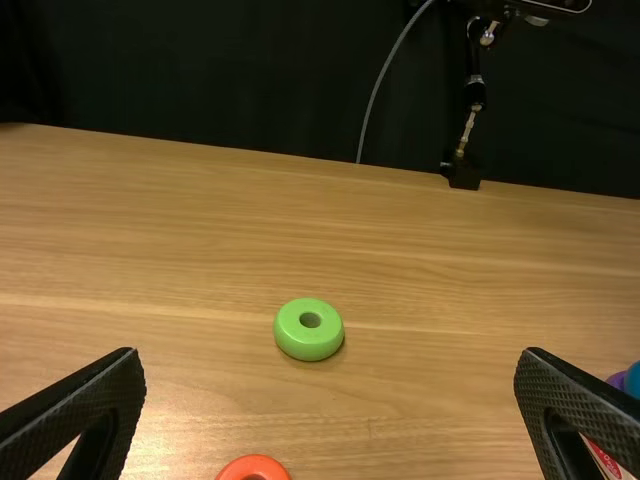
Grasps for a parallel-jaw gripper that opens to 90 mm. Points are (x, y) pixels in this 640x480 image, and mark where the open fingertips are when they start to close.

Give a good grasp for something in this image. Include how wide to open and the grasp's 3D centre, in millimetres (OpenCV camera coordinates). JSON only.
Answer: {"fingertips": [[259, 326], [355, 344]], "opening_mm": 74, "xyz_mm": [-12, 74, 296]}

